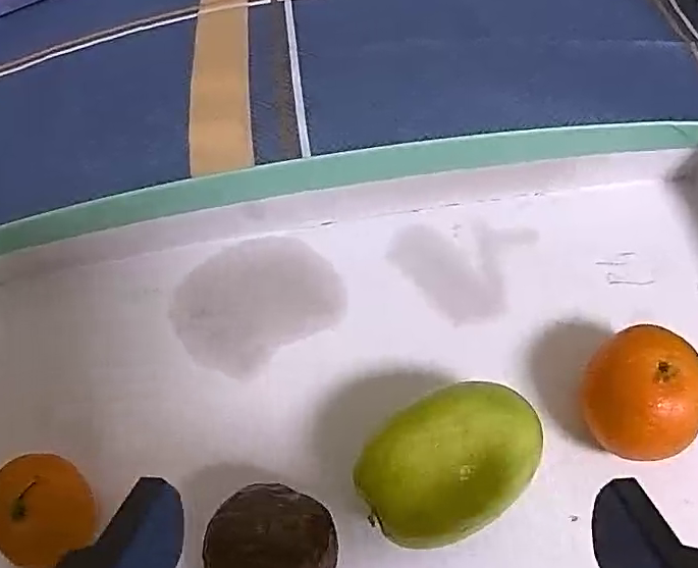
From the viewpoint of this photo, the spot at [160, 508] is 10 centimetres away.
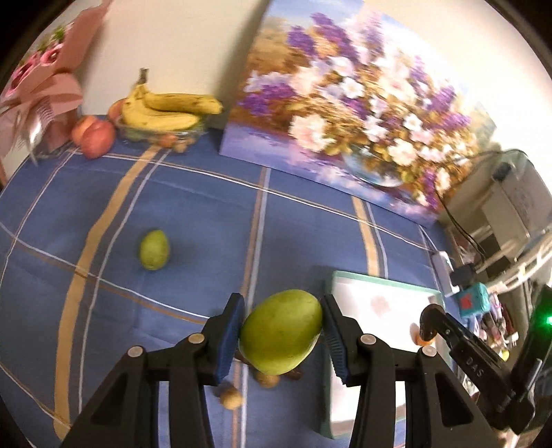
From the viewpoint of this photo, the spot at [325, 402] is 19 centimetres away.
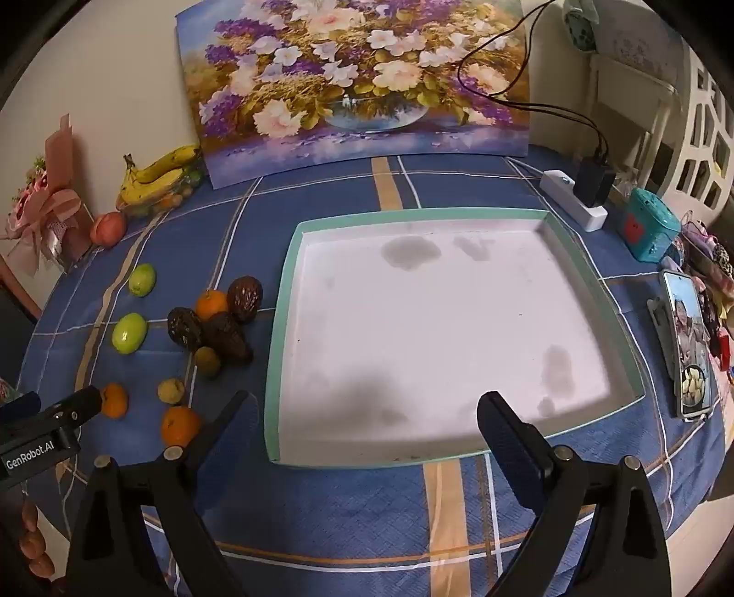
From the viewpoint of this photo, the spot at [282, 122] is 36 centimetres away.
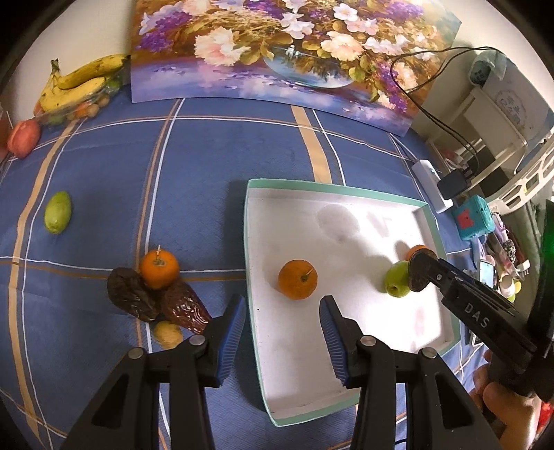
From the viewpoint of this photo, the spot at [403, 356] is 7 centimetres away.
